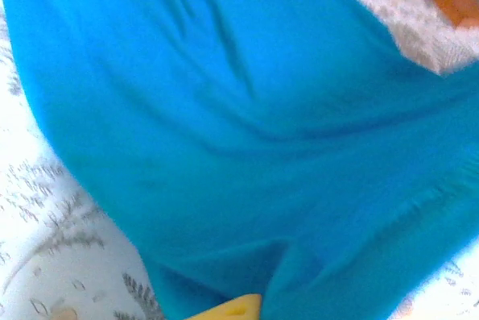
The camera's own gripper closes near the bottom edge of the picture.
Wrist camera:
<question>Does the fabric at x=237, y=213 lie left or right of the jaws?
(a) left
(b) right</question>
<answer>(a) left</answer>
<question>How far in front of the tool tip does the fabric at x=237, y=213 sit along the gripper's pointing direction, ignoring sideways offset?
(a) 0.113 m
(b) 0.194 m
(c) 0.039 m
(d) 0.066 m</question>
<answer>(a) 0.113 m</answer>
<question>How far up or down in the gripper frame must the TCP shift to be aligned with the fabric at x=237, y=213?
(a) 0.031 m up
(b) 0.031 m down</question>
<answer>(b) 0.031 m down</answer>
